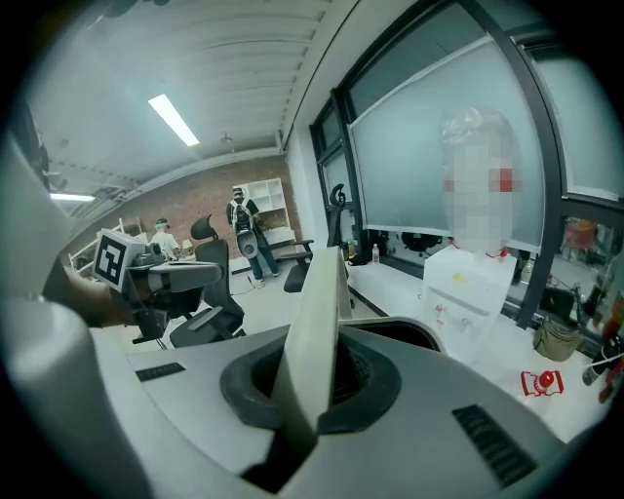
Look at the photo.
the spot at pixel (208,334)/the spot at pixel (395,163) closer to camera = the spot at pixel (208,334)
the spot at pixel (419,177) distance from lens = 95.0 centimetres
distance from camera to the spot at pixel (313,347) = 6.4 centimetres
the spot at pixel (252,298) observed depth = 209.8 centimetres
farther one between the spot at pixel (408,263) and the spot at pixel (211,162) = the spot at pixel (211,162)
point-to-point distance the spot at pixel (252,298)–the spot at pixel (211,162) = 290.5 centimetres
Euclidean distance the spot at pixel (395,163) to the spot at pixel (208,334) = 197.6 centimetres
